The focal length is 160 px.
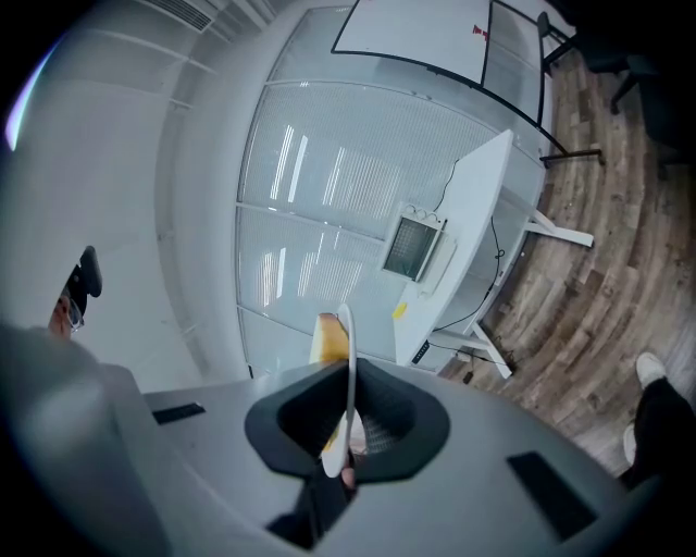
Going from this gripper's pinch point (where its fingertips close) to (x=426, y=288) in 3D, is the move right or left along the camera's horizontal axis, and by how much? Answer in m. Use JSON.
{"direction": "right", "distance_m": 0.372}

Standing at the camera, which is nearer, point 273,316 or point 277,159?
point 277,159

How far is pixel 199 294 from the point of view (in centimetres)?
163.9

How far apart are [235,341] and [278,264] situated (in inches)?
54.87

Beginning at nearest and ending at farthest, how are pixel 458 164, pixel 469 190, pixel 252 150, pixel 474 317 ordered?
pixel 469 190
pixel 458 164
pixel 252 150
pixel 474 317

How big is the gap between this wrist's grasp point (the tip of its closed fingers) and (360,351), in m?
1.61

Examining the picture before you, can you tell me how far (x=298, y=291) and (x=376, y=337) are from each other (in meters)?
0.83

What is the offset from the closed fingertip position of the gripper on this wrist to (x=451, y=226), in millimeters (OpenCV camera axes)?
(509, -304, 608)

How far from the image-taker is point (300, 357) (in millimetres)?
1727

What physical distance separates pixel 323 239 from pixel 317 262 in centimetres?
19.3

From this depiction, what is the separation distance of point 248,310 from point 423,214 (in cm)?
181.9

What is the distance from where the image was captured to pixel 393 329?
4.594 ft

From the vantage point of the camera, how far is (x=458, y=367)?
1.24 meters

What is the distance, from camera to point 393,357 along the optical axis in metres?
1.52

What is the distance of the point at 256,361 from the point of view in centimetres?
194.1

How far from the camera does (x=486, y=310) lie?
113.5cm

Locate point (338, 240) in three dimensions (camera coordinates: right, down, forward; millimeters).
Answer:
(-83, -271, 1192)

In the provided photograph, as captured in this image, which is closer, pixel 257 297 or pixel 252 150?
pixel 252 150

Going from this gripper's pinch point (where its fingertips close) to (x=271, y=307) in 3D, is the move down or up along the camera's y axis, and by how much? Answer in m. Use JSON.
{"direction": "down", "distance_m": 0.243}

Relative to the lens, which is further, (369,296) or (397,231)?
(369,296)

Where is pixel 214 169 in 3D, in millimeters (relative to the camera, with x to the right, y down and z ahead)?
(-1208, -971, 1055)

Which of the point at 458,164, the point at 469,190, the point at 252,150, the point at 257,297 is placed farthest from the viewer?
the point at 257,297

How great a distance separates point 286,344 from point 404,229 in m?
1.64

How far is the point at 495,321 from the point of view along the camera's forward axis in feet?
3.33

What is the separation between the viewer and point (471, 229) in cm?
53.4

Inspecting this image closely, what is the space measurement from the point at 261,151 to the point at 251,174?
0.20m

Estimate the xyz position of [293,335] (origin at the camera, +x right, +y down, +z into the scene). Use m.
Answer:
(-0.595, 0.608, 1.612)
